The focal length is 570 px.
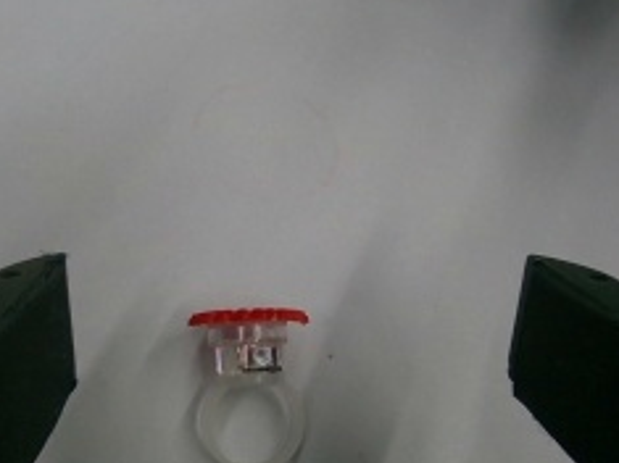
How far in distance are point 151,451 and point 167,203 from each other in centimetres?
5.9

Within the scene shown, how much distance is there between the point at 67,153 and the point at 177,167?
2.8 centimetres

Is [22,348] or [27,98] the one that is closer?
[22,348]

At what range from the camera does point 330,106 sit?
0.173 m

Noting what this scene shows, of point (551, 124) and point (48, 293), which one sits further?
point (551, 124)

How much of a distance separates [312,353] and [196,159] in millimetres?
59

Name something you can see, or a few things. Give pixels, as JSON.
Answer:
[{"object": "ring", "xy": [251, 382]}]

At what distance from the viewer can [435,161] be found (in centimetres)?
17.5

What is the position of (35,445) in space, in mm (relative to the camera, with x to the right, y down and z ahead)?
(-39, 30, 76)

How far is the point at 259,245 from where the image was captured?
0.143 meters

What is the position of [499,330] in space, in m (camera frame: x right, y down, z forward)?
(0.048, 0.026, 0.153)

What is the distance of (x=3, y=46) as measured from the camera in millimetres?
149

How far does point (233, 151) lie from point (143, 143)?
2.4 cm

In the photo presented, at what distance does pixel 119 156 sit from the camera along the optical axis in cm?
14.3

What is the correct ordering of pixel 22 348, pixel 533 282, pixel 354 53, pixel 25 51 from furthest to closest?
pixel 354 53 > pixel 25 51 > pixel 533 282 > pixel 22 348

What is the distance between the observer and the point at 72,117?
145 mm

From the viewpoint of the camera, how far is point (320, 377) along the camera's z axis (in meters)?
0.131

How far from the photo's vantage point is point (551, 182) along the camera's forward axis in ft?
0.606
